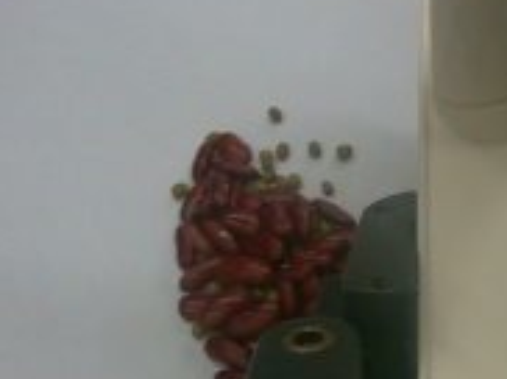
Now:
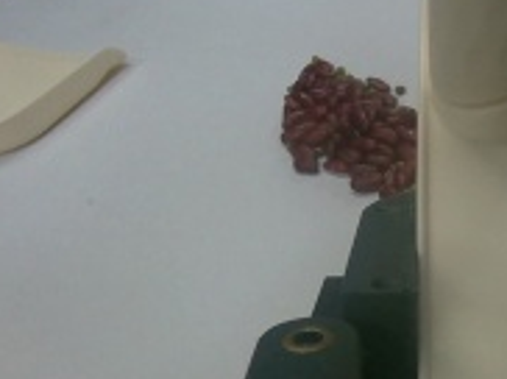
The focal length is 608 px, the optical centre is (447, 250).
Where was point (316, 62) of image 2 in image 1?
[224, 137]
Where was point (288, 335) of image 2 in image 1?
on the gripper
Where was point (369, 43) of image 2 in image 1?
[303, 100]
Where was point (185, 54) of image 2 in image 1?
out of view
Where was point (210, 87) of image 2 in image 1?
[13, 156]
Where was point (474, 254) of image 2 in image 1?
moved
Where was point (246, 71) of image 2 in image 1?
[82, 126]
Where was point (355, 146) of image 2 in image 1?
hidden
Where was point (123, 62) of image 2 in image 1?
out of view
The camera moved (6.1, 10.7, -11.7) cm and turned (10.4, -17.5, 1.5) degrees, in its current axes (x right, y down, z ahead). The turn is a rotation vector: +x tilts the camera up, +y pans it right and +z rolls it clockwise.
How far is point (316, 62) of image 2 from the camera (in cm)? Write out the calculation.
Same point in image 1: (224, 137)
Lens distortion: small
Corrected for the turn = (224, 137) rotated by (-10.4, 17.5, -1.5) degrees = (420, 256)
Disparity in y = 256 − 62 = 194 px
Pixels from centre = 256 − 250 = 6 px
Depth = (focal length × move down − pixels from centre × move ahead) / disparity = (608 × 10.7 − 6 × (-11.7)) / 194 = (6505.6 − (-70.2)) / 194 = 6575.8 / 194 = 33.9 cm
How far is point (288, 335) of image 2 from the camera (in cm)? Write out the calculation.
Same point in image 1: it moves with the camera, so can't triangulate
Depth by eye ≈ 7.5 cm
